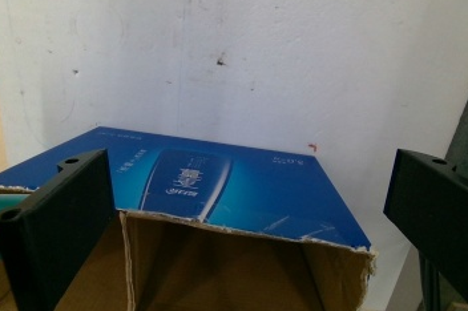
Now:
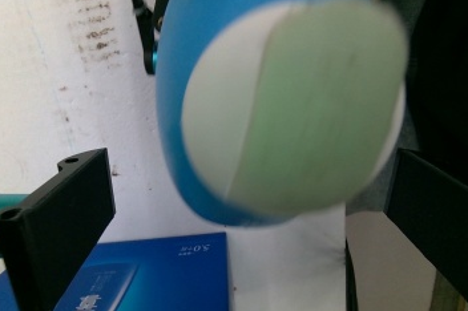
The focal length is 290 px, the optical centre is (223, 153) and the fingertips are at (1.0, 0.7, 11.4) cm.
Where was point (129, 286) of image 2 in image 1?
[230, 172]
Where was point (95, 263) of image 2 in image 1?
[183, 149]
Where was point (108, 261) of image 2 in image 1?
[197, 150]
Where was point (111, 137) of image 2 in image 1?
[230, 19]
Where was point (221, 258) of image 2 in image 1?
[316, 173]
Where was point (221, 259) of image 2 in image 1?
[316, 174]
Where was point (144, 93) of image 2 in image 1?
out of view
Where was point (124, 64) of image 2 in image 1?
out of view
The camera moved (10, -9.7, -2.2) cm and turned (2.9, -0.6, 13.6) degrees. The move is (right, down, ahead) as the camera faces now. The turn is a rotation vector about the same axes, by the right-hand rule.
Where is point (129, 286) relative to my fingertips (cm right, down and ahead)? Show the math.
In image 1: (230, 172)
Lens distortion: small
Without the rotation = (230, 172) rotated by (-2.9, 0.6, -13.6) degrees = (239, 184)
Disparity in x = 239 − 129 = 110 px
Pixels from centre = 239 − 223 = 16 px
Depth = (focal length × move right − pixels from centre × move ahead) ÷ disparity = (290 × 10 − 16 × (-2.2)) ÷ 110 = (2900 − (-35.2)) ÷ 110 = 2935.2 ÷ 110 = 26.7 cm
Right of the camera ≈ -8.7 cm
Down from the camera ≈ 12.4 cm
Offset = (right, down, depth) − fingertips = (-8.7, 12.4, 26.7) − (1.0, 0.7, 11.4) = (-9.7, 11.7, 15.3) cm
Between the fingers? no
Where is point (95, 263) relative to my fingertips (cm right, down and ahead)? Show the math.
In image 1: (183, 149)
Lens distortion: small
Without the rotation = (183, 149) rotated by (-2.9, 0.6, -13.6) degrees = (188, 173)
Disparity in x = 188 − 95 = 93 px
Pixels from centre = 188 − 223 = -35 px
Depth = (focal length × move right − pixels from centre × move ahead) ÷ disparity = (290 × 10 − (-35) × (-2.2)) ÷ 93 = (2900 − 77) ÷ 93 = 2823 ÷ 93 = 30.4 cm
Right of the camera ≈ -13.6 cm
Down from the camera ≈ 11.7 cm
Offset = (right, down, depth) − fingertips = (-13.6, 11.7, 30.4) − (1.0, 0.7, 11.4) = (-14.6, 11.0, 19.0) cm
Between the fingers? no
